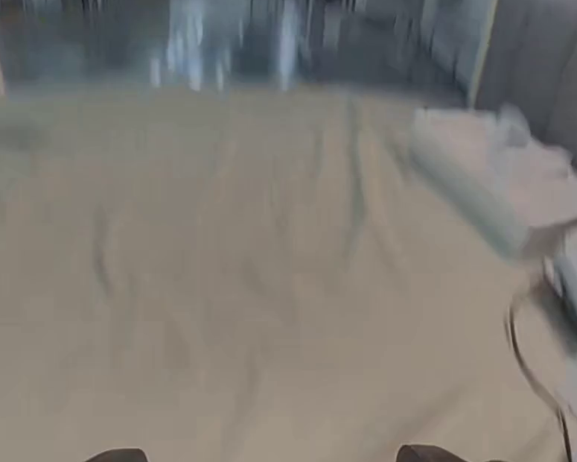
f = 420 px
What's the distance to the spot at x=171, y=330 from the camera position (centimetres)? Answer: 37.7
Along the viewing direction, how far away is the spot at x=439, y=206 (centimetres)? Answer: 60.2
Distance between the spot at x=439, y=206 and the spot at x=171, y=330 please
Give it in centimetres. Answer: 42.1
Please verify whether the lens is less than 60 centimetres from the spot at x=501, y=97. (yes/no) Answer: No.
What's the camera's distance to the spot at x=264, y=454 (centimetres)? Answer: 28.8
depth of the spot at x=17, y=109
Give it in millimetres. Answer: 802
